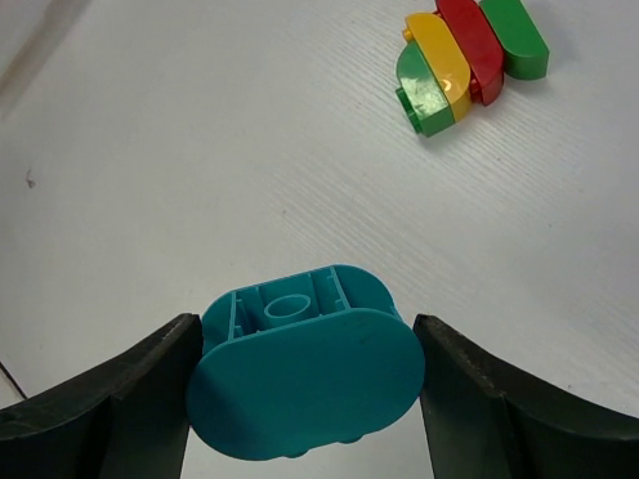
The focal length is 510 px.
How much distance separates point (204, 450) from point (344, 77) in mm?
278

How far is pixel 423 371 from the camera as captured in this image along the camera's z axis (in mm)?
129

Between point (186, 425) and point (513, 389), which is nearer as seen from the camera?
point (513, 389)

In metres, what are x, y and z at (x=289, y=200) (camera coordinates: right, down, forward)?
(-0.021, -0.027, 0.354)

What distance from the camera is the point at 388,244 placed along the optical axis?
32.6 centimetres

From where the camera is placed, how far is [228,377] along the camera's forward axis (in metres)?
0.123

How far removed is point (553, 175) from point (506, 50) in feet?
0.248

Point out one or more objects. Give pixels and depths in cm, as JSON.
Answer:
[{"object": "white tabletop", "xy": [196, 140], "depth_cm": 38.5}, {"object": "rounded teal brick", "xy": [303, 366], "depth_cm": 12.4}]

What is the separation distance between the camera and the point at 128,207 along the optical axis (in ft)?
1.315

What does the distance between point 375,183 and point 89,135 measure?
25.3cm

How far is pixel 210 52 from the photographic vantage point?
0.390 metres

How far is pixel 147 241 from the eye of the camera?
0.390 meters

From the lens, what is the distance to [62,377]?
15.92 inches

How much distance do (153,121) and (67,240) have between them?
0.410ft

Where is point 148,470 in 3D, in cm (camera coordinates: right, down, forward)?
(-3.4, 4.7, 9.9)

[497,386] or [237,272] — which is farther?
[237,272]

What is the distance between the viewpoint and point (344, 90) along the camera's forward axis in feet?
1.144
